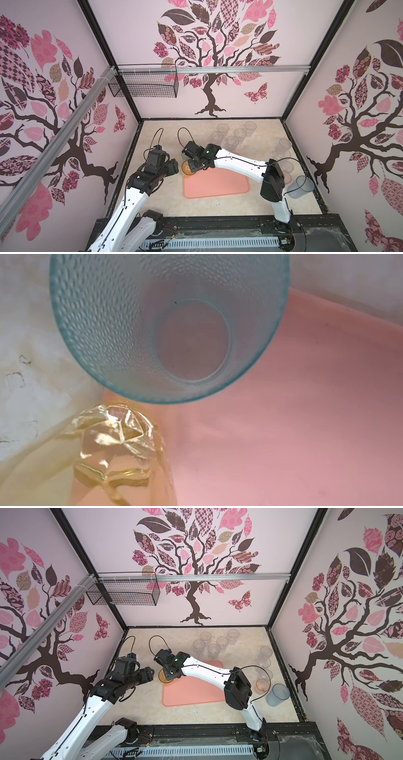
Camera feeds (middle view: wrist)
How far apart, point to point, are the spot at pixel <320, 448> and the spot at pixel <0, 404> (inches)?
Approximately 8.8 inches.
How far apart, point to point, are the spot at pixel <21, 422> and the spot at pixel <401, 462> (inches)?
Approximately 10.1 inches.
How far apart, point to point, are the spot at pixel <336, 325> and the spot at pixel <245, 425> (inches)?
Approximately 3.3 inches.
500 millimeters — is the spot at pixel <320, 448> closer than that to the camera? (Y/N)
Y.
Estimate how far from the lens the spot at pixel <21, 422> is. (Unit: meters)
Approximately 0.228 meters.
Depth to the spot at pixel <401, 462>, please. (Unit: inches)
Approximately 8.3 inches.
